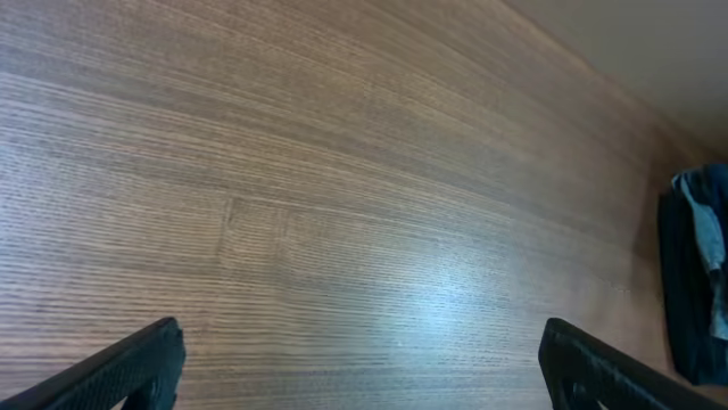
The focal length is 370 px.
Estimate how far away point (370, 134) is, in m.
0.291
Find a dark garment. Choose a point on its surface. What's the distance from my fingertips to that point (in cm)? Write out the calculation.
Where the fingertips would meet: at (361, 336), depth ≈ 9.5 cm
Dark garment: at (698, 349), depth ≈ 47.6 cm
Ahead = object depth - fingertip depth = 47.6 - 9.5 = 38.1 cm
Right of the fingertips ≈ 43.6 cm
Down from the fingertips ≈ 15.2 cm
Distance = √(ahead² + right² + down²) = √(38.1² + 43.6² + 15.2²) = 59.9 cm
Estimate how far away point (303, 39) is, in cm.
27.2
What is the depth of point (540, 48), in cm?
43.3
